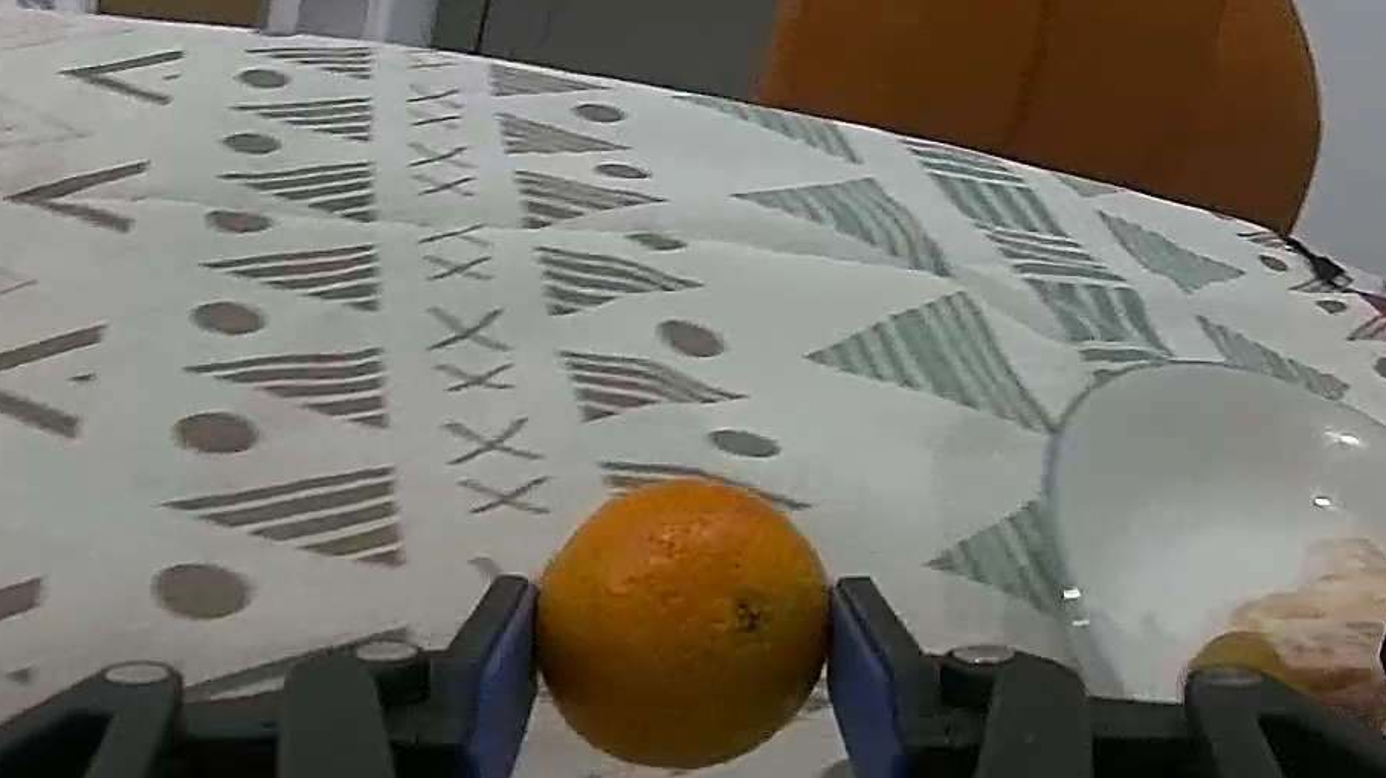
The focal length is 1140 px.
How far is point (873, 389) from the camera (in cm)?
32.6
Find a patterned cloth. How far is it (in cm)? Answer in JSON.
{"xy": [121, 293], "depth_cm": 27.0}
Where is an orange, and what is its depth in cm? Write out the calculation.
Pixel: (686, 624)
Edge pixels: (535, 625), (829, 625)
Size in pixels = 829 - 535 = 294 px
Actual size ≈ 3.4 cm
Depth = focal length · actual size / size in pixels = 1140 · 3.4 / 294 = 13.2 cm
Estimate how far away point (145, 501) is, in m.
0.216
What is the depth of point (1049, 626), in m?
0.260
